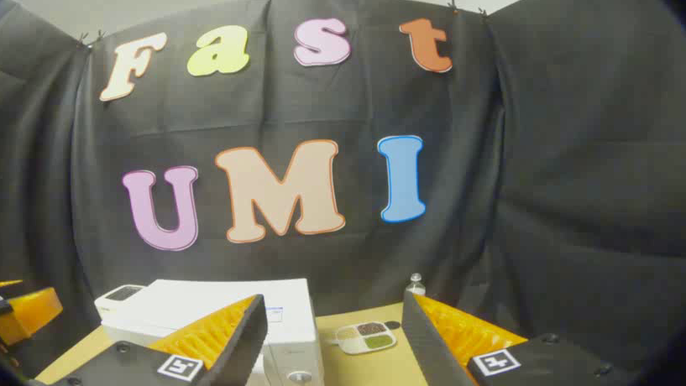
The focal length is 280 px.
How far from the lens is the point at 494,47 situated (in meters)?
0.91

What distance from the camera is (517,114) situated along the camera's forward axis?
2.736 ft

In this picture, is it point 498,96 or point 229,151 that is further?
point 498,96

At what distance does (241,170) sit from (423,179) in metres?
0.59

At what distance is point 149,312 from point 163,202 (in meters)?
0.43

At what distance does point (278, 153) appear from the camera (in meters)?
0.79

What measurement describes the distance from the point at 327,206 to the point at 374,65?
57.1 centimetres

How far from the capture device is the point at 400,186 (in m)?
0.87

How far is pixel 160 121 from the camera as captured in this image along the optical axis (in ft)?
2.29

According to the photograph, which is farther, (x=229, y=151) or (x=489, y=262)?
(x=489, y=262)

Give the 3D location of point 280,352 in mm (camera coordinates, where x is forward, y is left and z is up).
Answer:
(370, 103, -310)

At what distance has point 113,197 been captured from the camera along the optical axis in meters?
0.65

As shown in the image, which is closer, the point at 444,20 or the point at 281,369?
the point at 281,369

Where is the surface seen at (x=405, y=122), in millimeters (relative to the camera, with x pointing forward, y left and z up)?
(856, -210, 265)

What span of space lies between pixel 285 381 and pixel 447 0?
1965mm

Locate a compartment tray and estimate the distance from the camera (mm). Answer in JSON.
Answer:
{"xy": [365, 336], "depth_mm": 696}

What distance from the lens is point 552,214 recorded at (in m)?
0.68

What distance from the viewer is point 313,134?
0.80 metres
